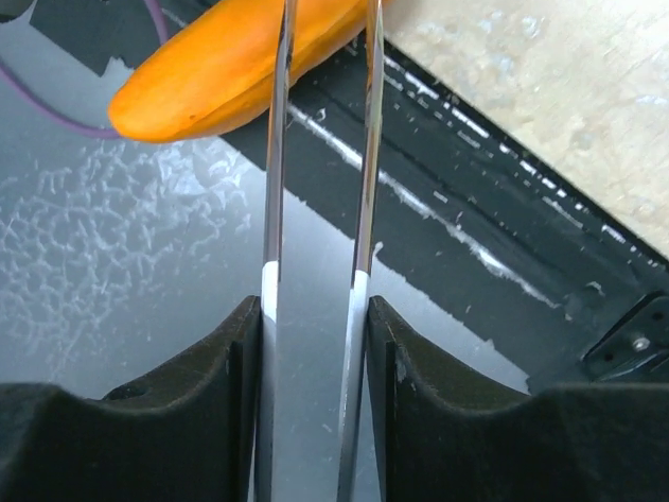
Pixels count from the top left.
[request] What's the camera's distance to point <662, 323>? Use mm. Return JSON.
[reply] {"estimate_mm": 309}
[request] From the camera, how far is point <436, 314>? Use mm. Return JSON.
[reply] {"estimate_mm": 334}
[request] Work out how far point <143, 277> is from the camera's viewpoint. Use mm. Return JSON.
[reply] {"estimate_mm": 373}
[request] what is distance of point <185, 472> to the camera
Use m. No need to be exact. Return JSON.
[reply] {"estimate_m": 0.06}
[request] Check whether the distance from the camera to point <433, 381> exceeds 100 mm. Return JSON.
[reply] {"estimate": false}
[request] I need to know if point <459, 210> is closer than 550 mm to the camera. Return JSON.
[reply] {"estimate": true}
